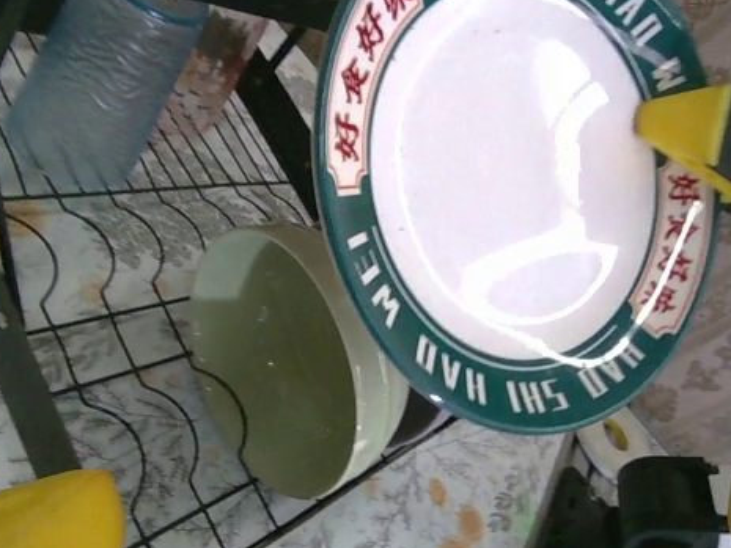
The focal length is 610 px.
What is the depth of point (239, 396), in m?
0.386
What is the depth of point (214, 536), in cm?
35.7
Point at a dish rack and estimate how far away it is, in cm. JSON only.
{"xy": [74, 280], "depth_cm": 39.1}
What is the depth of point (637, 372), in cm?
25.3
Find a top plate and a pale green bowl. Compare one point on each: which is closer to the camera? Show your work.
Top plate: pixel (521, 248), depth ≈ 24.9 cm
Pale green bowl: pixel (286, 347), depth ≈ 38.2 cm
Depths: 24.9 < 38.2
Closer: top plate
